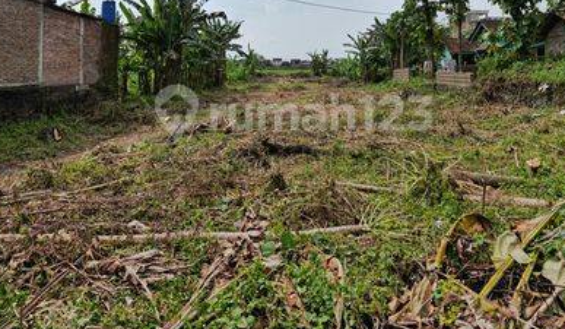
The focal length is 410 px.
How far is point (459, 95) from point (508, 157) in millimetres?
7762

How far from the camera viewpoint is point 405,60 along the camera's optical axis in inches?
862

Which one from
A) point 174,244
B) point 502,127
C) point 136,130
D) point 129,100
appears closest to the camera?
point 174,244

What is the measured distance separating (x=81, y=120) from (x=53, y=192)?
6656 millimetres

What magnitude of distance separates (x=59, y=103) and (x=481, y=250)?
1149 cm

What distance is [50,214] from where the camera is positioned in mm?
4079

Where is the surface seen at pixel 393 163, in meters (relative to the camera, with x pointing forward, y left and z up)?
(5.59, -1.52, 0.05)

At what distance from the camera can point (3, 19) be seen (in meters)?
9.22

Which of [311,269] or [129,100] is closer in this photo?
[311,269]

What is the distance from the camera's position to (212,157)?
6.10 metres

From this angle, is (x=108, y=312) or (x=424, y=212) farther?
(x=424, y=212)

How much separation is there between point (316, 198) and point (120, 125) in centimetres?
809

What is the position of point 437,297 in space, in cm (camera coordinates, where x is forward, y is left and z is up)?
(247, -90, -75)

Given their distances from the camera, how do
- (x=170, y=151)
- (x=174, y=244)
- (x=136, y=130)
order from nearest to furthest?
(x=174, y=244)
(x=170, y=151)
(x=136, y=130)

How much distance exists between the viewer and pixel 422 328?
2230mm

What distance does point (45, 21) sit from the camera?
1058cm

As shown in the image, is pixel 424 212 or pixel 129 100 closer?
pixel 424 212

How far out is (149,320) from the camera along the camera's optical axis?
251cm

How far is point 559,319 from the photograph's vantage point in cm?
212

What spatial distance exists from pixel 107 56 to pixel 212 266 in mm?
12498

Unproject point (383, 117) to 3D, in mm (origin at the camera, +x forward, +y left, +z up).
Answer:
(10095, -2526, 1205)

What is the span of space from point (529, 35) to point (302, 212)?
12.5 metres

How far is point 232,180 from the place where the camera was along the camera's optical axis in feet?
16.4
